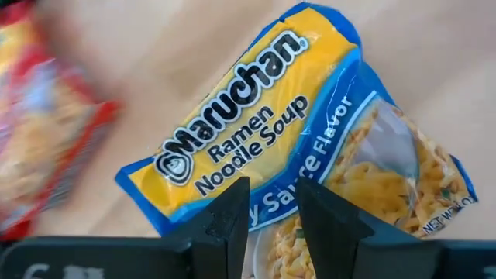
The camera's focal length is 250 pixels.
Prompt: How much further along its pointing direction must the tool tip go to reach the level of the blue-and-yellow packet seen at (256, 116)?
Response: It's 16 millimetres.

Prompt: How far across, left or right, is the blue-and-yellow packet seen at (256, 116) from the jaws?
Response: Just about 7 millimetres to the left.

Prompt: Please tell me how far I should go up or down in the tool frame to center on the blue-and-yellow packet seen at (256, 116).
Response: Go 27 millimetres up.

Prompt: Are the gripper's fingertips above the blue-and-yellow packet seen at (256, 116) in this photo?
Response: No.

